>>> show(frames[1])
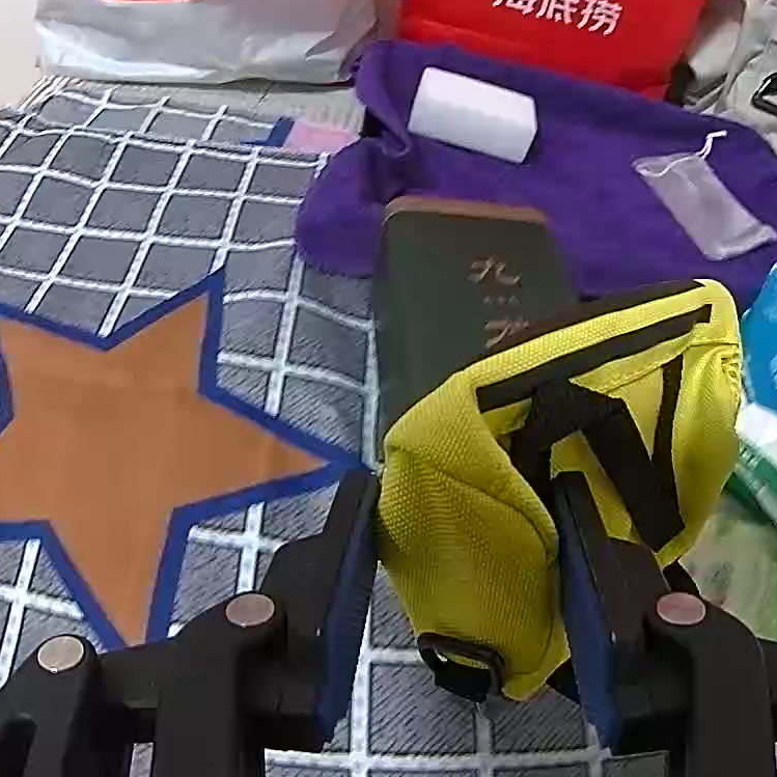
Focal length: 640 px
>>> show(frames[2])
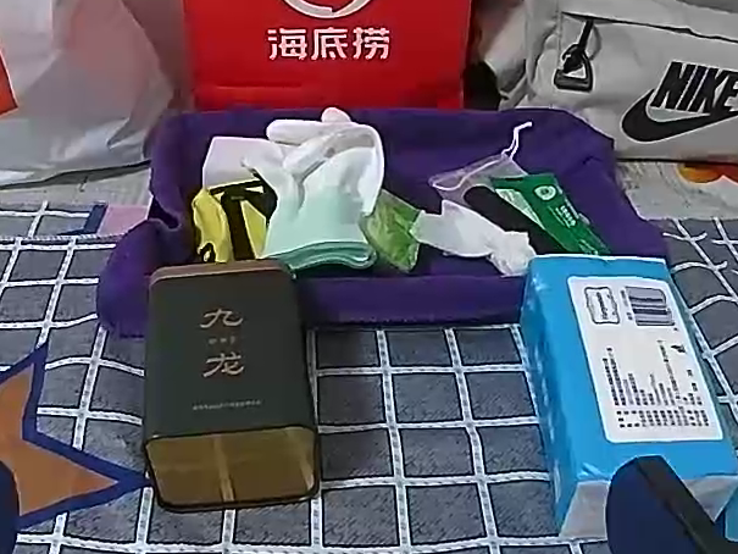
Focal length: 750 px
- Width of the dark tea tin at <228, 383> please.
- 0.079 m
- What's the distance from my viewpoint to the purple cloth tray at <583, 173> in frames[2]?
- 0.556 m
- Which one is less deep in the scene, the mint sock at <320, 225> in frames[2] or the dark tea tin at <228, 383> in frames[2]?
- The dark tea tin
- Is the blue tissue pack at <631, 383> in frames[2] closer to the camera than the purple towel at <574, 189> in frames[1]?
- Yes
